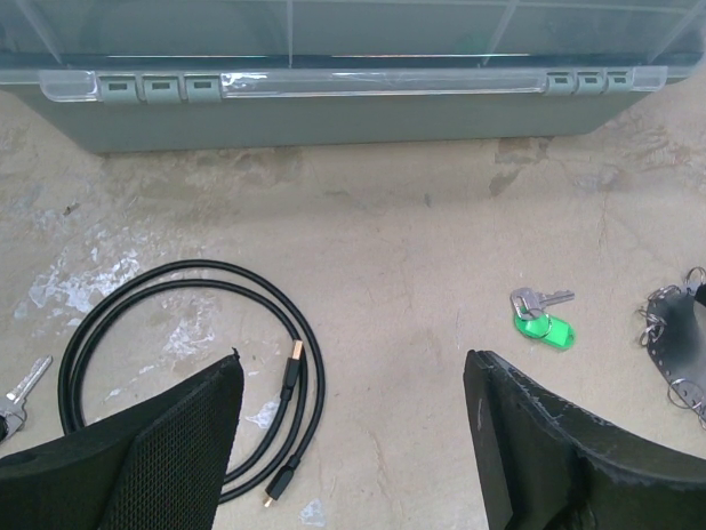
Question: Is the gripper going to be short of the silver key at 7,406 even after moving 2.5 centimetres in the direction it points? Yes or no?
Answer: Yes

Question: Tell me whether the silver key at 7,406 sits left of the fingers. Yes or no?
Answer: Yes

